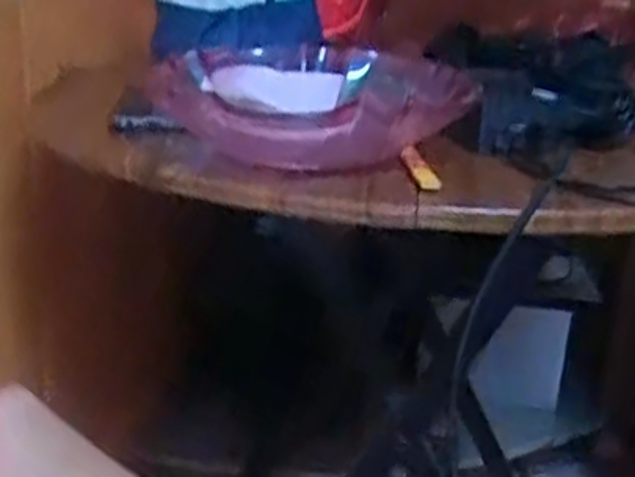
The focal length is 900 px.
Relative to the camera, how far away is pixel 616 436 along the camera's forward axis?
1.593m

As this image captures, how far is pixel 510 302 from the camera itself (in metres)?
0.723

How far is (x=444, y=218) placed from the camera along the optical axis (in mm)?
594

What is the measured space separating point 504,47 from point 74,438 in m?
1.165

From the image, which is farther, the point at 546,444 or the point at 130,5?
the point at 546,444

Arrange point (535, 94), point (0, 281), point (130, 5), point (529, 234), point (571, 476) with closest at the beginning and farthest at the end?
point (529, 234)
point (535, 94)
point (0, 281)
point (130, 5)
point (571, 476)

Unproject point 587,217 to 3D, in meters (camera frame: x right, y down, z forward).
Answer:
(0.177, -0.014, 0.594)

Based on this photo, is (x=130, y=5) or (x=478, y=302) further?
(x=130, y=5)

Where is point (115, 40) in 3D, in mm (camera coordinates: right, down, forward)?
(-302, -296, 1331)

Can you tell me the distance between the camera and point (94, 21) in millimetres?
1322

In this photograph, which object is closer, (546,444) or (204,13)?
(204,13)

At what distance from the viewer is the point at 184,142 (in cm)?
73.7

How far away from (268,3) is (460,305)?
18.50 inches

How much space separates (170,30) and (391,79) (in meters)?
0.358

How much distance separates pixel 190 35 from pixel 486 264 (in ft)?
1.901

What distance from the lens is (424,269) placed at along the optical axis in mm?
704

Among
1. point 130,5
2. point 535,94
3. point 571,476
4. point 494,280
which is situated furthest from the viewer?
point 571,476

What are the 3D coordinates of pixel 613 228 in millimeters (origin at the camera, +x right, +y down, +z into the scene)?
(197, -7, 602)

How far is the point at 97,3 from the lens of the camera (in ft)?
4.291

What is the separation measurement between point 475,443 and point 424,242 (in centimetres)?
78.4

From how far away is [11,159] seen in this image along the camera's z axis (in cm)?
90.8

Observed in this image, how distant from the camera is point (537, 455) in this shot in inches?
62.78

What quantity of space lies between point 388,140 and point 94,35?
814 mm
